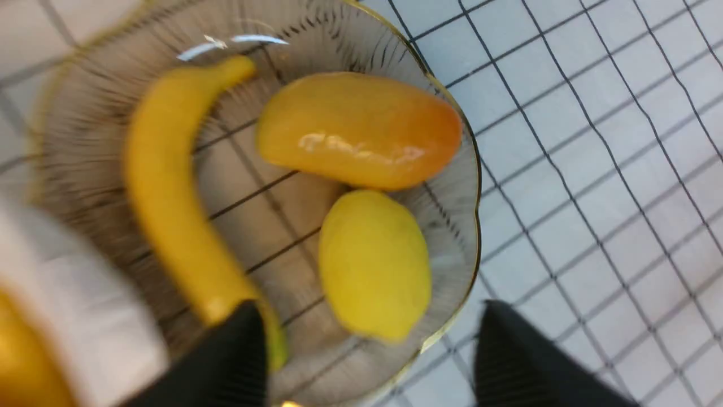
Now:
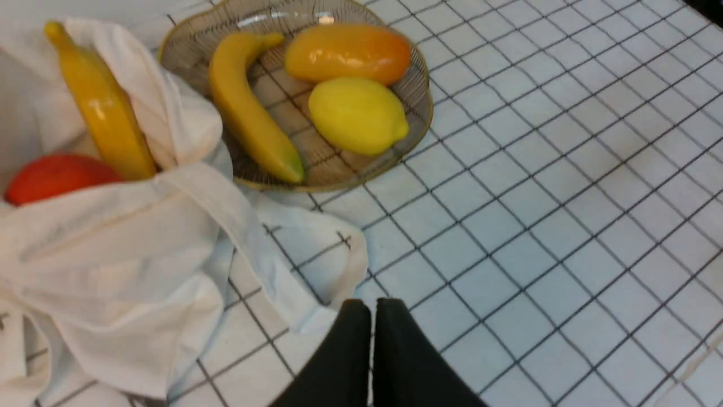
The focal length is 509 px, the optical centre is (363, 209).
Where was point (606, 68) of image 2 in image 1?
[707, 136]
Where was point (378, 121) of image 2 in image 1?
[401, 306]
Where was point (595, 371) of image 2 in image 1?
out of view
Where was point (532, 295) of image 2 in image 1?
out of view
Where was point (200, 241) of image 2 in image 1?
out of view
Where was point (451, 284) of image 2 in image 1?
out of view
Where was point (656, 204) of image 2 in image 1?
[714, 370]
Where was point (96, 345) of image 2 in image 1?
out of view
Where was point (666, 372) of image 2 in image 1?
out of view
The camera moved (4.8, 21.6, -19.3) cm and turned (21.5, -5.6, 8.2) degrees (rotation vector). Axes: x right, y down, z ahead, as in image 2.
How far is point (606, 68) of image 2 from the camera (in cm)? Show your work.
Same point in image 1: (707, 136)
Lens distortion: small
Corrected for the turn = (707, 136) rotated by (-21.5, 5.6, -8.2) degrees = (783, 274)
Disparity in y = 274 - 68 = 206 px
Pixels from centre = 274 - 209 = 65 px
Depth = (focal length * move down - pixels from centre * move ahead) / disparity = (509 * 21.6 - 65 * (-19.3)) / 206 = (10994.4 - (-1254.5)) / 206 = 12248.9 / 206 = 59.5 cm
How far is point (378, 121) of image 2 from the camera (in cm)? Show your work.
Same point in image 1: (401, 306)
Lens distortion: small
Corrected for the turn = (401, 306) rotated by (-21.5, 5.6, -8.2) degrees = (494, 521)
Disparity in y = 521 - 121 = 400 px
Pixels from centre = 521 - 209 = 312 px
Depth = (focal length * move down - pixels from centre * move ahead) / disparity = (509 * 21.6 - 312 * (-19.3)) / 400 = (10994.4 - (-6021.6)) / 400 = 17016 / 400 = 42.5 cm
